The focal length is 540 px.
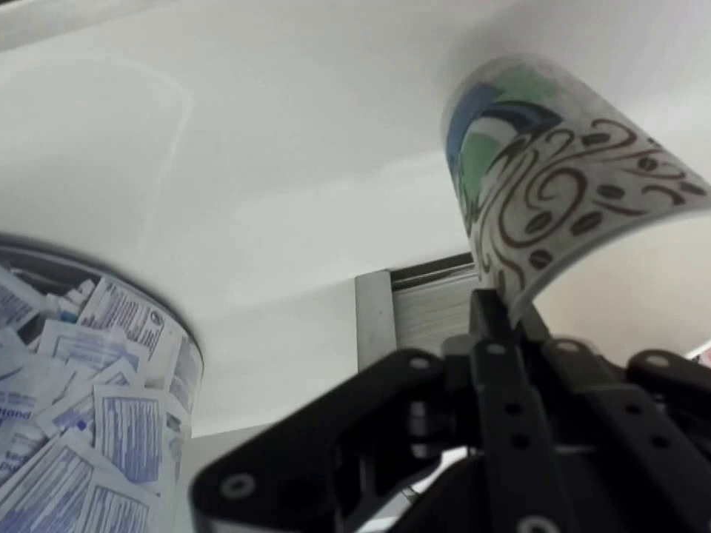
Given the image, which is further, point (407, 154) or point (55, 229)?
point (55, 229)

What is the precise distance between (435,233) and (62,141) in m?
0.20

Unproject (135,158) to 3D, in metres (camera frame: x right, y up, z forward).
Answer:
(-0.111, 0.055, 0.287)

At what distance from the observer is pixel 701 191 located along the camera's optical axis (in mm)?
130

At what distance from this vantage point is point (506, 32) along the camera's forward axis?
23.7 cm

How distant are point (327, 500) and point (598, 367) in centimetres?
6.6

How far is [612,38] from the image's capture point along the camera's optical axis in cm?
23.7

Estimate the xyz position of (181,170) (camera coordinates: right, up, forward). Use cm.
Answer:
(-9.0, 5.0, 29.2)

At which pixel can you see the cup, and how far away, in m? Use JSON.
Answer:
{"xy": [566, 178], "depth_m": 0.144}

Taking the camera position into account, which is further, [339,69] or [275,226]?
[275,226]

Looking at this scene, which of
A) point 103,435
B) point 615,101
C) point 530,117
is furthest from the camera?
point 103,435

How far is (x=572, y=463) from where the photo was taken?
9.0 cm

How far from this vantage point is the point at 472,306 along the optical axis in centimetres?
15.6

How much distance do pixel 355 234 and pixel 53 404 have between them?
178 mm

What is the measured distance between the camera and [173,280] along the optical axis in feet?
1.17

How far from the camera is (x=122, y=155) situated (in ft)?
0.94

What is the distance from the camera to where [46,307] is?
307mm

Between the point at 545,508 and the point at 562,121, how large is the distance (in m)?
0.13
